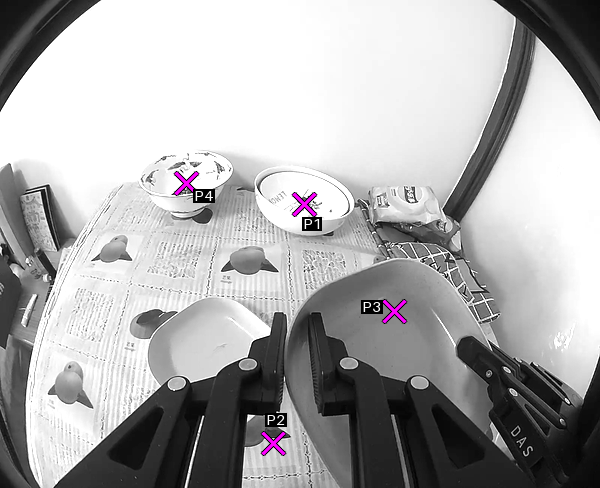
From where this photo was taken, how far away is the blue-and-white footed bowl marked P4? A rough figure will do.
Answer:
About 429 millimetres
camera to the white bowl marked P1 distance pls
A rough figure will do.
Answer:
About 484 millimetres
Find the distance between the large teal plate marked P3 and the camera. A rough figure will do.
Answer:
About 150 millimetres
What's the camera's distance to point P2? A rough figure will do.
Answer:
About 195 millimetres
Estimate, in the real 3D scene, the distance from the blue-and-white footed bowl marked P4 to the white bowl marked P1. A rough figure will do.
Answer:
About 258 millimetres
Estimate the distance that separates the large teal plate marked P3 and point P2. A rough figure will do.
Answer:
About 196 millimetres
